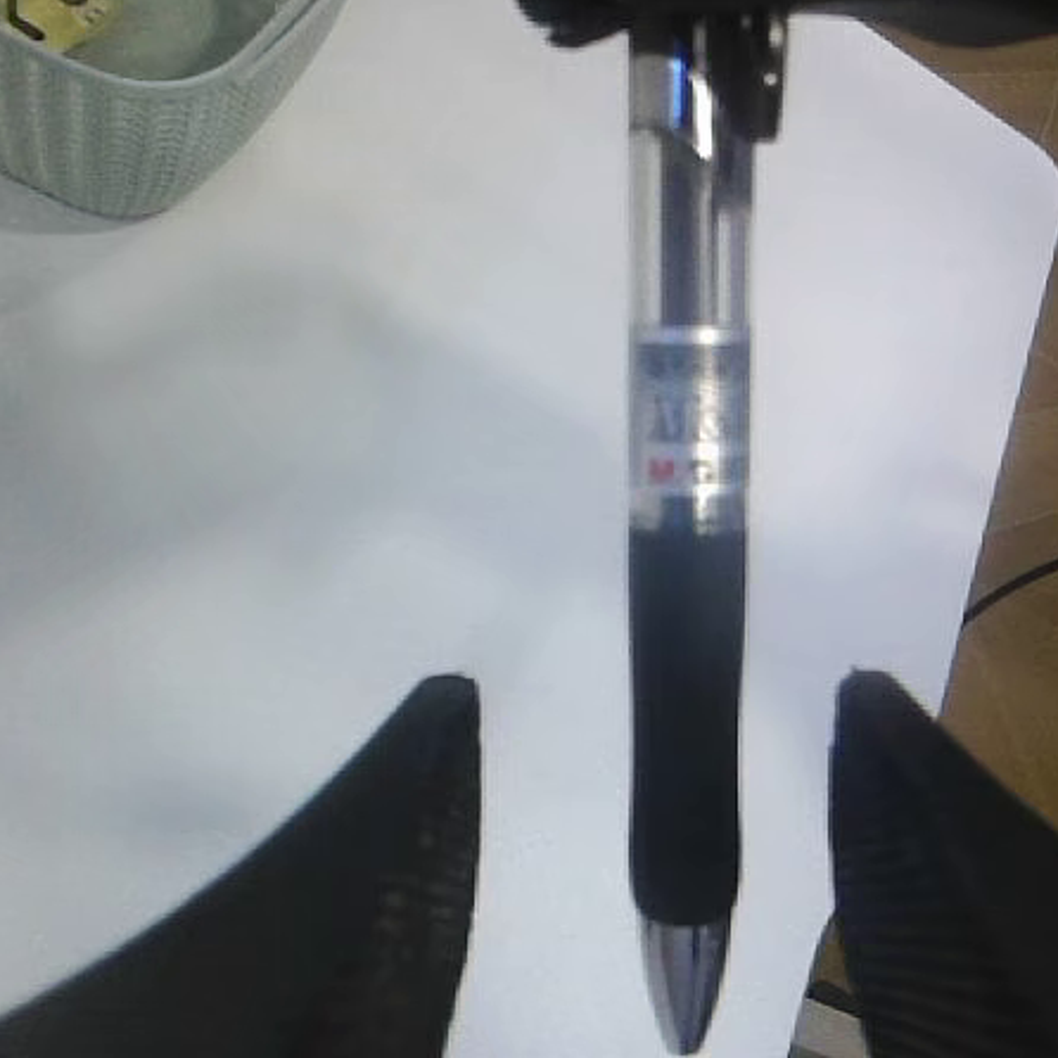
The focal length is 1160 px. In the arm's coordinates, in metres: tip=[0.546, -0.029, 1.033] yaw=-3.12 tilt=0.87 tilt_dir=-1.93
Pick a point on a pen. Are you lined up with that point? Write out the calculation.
Pen: pixel (686, 632)
Where the gripper would land, going straight down: (658, 758)
Gap right in the image ≈ -0.008 m, ignoring height (the point only appears right of the landing spot because of the viewpoint)
Gap up in the image ≈ 0.006 m
Image right, in the arm's axes = (cos(yaw), sin(yaw)) = (cos(-3.12), sin(-3.12)) = (-1.000, -0.022)
Image up, in the arm's axes = (-sin(yaw), cos(yaw)) = (0.022, -1.000)
Move = gap right × image right + gap up × image up = -0.008 × (-1.000, -0.022) + 0.006 × (0.022, -1.000) = (0.008, -0.006) m
New position = tip + move = (0.546, -0.029) + (0.008, -0.006) = (0.554, -0.035) m
Distance to move = √(0.008² + (-0.006)²) = 0.010 m
Lined up (within 0.02 m)? 0.010 < 0.02, so yes
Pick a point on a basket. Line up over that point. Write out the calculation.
Basket: pixel (138, 124)
Where the gripper would land, going straight down: (658, 758)
Gap right in the image ≈ -0.077 m
Gap up in the image ≈ 0.216 m
Image right, in the arm's axes = (cos(yaw), sin(yaw)) = (cos(-3.12), sin(-3.12)) = (-1.000, -0.022)
Image up, in the arm's axes = (-sin(yaw), cos(yaw)) = (0.022, -1.000)
Move = gap right × image right + gap up × image up = -0.077 × (-1.000, -0.022) + 0.216 × (0.022, -1.000) = (0.082, -0.214) m
New position = tip + move = (0.546, -0.029) + (0.082, -0.214) = (0.628, -0.243) m
Distance to move = √(0.082² + (-0.214)²) = 0.229 m
Lined up before moving (within 0.02 m)? 0.229 ≥ 0.02, so no
